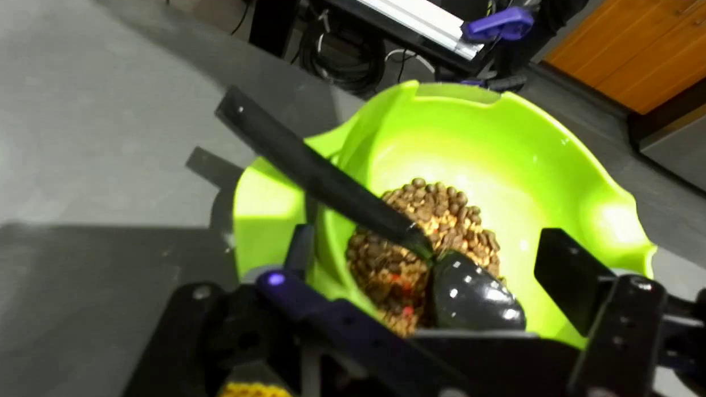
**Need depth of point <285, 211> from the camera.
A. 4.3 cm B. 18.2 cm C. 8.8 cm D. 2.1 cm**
B.

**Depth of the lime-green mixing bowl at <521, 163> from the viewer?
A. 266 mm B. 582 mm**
A.

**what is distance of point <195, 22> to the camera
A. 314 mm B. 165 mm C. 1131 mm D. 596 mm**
A.

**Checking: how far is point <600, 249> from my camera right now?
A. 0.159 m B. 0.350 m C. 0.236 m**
C.

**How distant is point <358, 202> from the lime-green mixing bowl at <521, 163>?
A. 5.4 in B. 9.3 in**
A.

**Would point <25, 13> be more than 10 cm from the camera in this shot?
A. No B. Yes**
B.

